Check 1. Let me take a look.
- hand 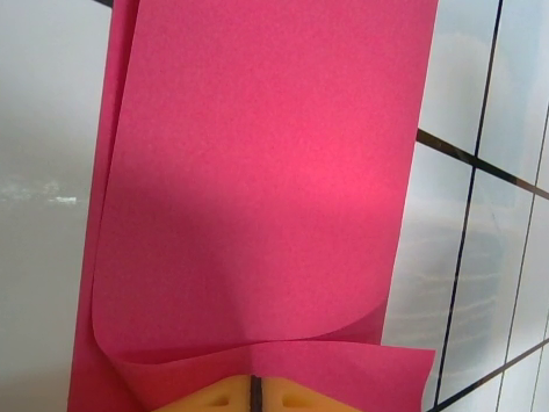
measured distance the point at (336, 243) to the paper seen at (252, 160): 0.036 m
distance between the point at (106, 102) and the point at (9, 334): 0.035 m
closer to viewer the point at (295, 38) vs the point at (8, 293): the point at (8, 293)
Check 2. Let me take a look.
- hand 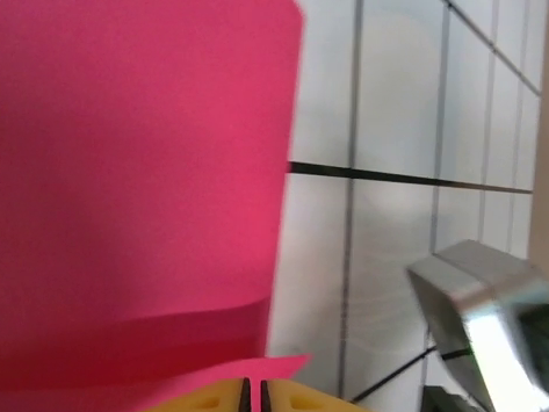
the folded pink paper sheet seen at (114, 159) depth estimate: 0.103 m
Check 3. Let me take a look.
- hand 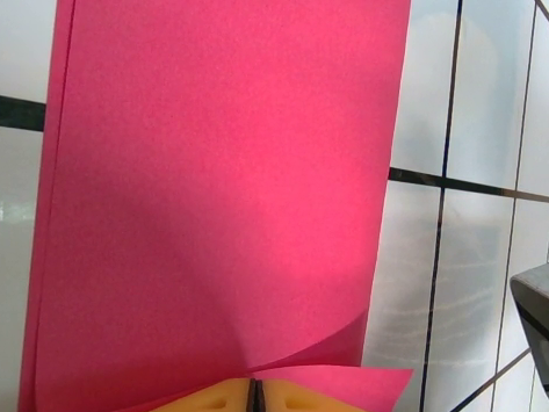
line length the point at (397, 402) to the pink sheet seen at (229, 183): 0.112 m
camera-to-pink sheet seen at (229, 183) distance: 0.091 m
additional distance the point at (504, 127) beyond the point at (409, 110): 0.076 m
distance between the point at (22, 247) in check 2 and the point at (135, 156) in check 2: 0.033 m
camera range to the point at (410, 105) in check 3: 0.148 m
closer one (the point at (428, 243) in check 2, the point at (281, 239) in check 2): the point at (281, 239) in check 2
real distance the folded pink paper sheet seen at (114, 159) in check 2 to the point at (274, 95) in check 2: 0.062 m
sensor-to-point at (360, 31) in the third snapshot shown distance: 0.122 m
